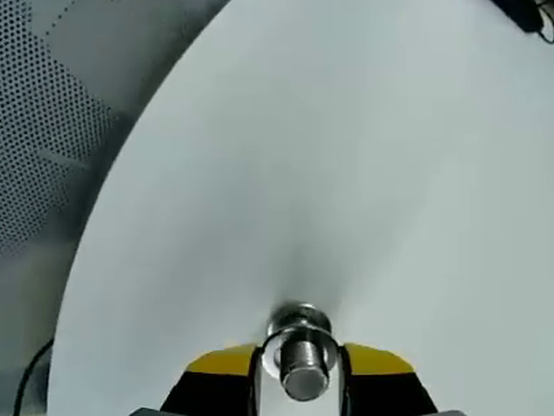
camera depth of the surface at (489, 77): 17.3 cm
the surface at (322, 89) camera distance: 17.3 cm
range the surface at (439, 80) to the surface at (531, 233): 14.2 cm
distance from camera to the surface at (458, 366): 16.0 cm
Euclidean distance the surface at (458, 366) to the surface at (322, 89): 22.0 cm
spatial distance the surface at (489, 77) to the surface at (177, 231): 26.3 cm
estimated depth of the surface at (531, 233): 16.6 cm
